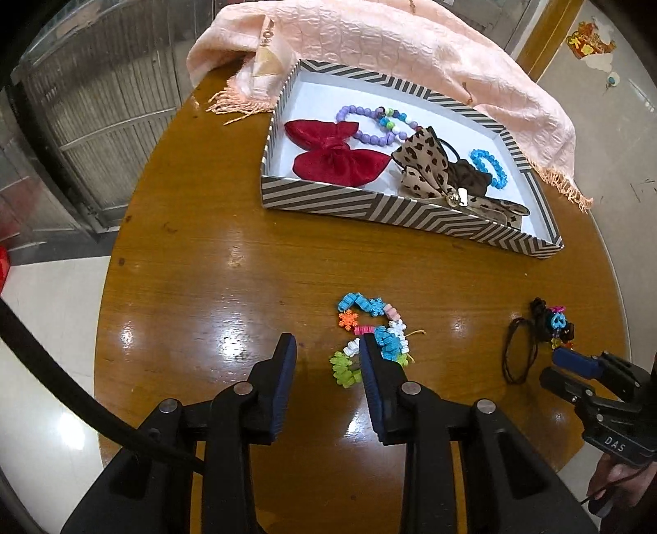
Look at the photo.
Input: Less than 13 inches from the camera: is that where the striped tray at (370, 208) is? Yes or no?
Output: yes
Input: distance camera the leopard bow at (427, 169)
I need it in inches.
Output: approximately 7.4 inches
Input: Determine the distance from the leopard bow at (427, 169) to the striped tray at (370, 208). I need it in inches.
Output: approximately 2.7 inches
